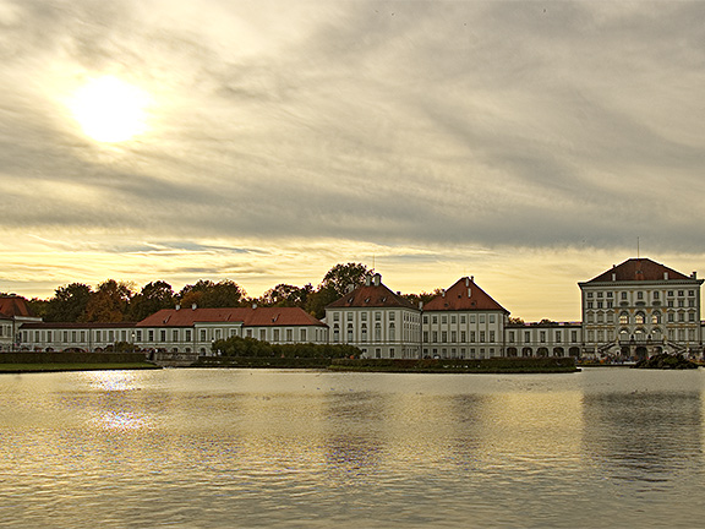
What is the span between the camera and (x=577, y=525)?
1199 cm

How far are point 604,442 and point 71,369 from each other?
195 feet

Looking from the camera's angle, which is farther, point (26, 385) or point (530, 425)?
point (26, 385)

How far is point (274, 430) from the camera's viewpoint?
22770mm

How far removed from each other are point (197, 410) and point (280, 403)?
13.3 feet

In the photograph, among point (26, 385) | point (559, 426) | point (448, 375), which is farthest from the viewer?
point (448, 375)

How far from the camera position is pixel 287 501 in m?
13.5

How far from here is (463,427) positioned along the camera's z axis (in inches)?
920

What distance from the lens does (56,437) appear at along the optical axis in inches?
836

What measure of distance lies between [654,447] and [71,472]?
12079 millimetres

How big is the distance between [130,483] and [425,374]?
179ft

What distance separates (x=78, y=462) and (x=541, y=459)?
29.8 feet

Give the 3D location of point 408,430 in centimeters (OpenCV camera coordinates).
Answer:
(143, 427, 2274)

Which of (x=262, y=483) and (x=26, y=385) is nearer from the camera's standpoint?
(x=262, y=483)

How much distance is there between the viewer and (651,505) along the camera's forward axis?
43.2 ft

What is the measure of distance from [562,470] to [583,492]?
6.80ft

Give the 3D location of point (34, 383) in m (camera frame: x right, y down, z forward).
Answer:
(-17.72, 6.66, 49.15)

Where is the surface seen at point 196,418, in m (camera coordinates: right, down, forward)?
(-4.69, 4.62, 26.52)

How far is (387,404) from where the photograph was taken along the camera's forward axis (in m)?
31.9

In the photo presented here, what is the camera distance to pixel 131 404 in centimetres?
3274

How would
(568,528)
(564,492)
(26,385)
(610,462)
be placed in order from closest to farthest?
(568,528), (564,492), (610,462), (26,385)

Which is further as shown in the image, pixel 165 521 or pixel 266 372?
pixel 266 372

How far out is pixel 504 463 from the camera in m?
17.0
